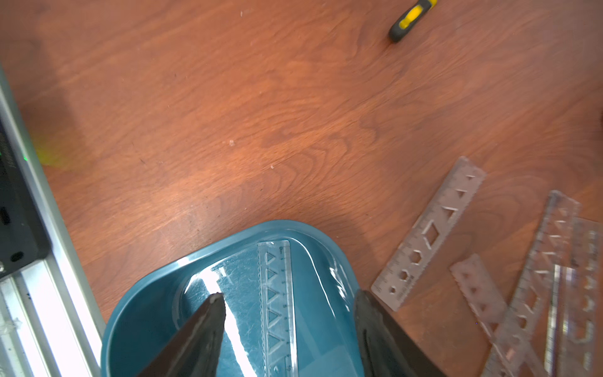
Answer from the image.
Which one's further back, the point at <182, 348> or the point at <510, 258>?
the point at <510, 258>
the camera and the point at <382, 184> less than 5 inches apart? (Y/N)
N
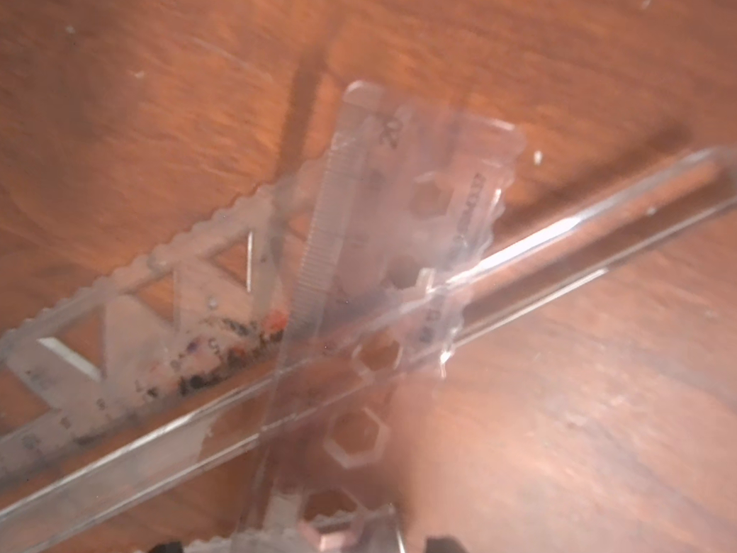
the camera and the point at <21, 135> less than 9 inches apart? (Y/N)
Y
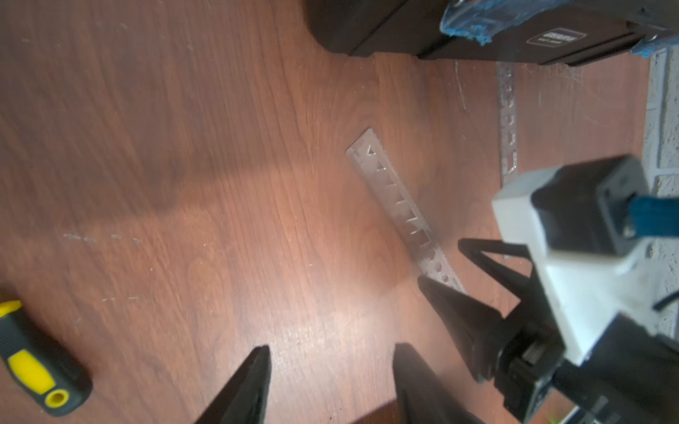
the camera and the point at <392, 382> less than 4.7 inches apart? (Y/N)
N
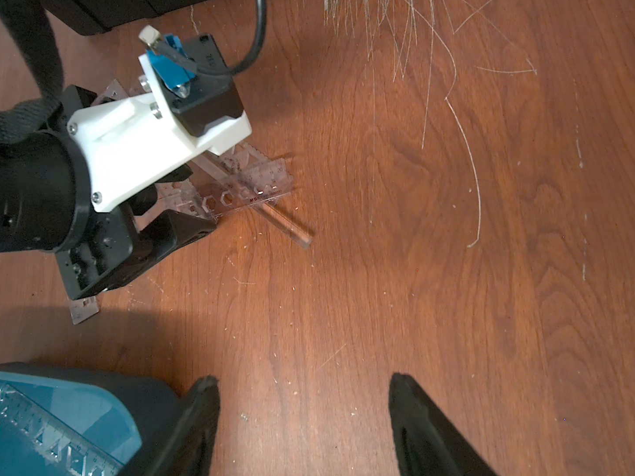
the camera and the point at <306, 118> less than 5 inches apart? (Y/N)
N
